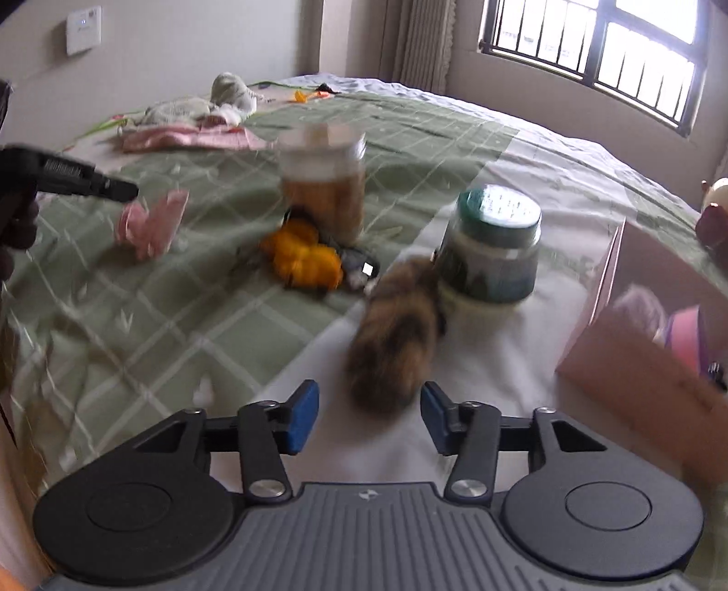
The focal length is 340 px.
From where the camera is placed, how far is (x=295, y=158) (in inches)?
9.74

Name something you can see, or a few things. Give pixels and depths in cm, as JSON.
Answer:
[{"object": "brown furry toy", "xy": [391, 337], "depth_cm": 18.2}, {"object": "orange soft toy", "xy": [304, 259], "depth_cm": 24.9}, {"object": "green-lidded jar", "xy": [495, 246], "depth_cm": 22.7}, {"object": "beige jar", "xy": [325, 181], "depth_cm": 25.7}, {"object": "pink box", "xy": [639, 355], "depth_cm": 16.1}]

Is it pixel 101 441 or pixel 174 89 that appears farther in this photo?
pixel 174 89

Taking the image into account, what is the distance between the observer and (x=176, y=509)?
0.149 ft

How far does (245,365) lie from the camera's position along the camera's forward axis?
0.196m

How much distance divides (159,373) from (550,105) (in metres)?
2.178

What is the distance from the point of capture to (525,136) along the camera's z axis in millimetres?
785

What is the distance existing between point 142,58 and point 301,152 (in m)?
1.263

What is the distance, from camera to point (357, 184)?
0.274 m

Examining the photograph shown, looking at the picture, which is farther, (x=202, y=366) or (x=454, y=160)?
(x=454, y=160)

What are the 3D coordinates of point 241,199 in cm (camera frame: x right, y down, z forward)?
(-12.9, -10.2, 33.4)

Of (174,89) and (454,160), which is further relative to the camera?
(174,89)

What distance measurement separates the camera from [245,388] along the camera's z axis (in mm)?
186

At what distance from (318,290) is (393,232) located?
0.383 ft

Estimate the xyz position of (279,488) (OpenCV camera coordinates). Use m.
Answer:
(-0.016, 0.036, 0.055)

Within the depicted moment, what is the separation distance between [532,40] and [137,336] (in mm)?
2303

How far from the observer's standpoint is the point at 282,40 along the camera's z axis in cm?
128.9

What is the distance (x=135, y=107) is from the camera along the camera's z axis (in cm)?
93.9
